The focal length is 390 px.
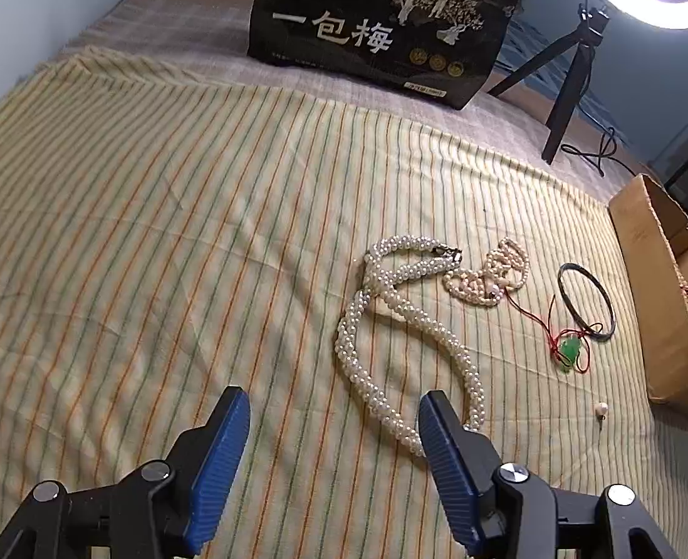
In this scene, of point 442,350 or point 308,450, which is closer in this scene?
point 308,450

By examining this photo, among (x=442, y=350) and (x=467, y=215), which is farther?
(x=467, y=215)

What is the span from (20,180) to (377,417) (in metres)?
0.251

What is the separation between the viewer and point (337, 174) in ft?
0.830

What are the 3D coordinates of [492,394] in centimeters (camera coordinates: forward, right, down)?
(20.0, 8.4, 6.4)

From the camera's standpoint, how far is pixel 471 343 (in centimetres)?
21.4

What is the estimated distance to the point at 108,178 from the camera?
19.3 cm

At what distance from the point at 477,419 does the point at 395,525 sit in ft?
0.230

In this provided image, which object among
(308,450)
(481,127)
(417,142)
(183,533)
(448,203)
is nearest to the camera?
(183,533)

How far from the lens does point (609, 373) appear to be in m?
0.238

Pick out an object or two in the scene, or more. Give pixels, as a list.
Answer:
- thin dark bangle [586, 301]
- smaller pinkish bead strand [486, 274]
- thick pearl rope necklace [347, 342]

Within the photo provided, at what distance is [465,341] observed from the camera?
21.3 cm

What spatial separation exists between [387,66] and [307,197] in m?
0.196

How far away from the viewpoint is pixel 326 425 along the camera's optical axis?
16.6 cm

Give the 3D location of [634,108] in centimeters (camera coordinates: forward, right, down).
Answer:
(148.2, 156.1, -93.4)

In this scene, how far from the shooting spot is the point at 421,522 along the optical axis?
0.154 meters

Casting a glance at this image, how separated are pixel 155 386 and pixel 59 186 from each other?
0.137 meters

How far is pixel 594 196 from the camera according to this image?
39.4 centimetres
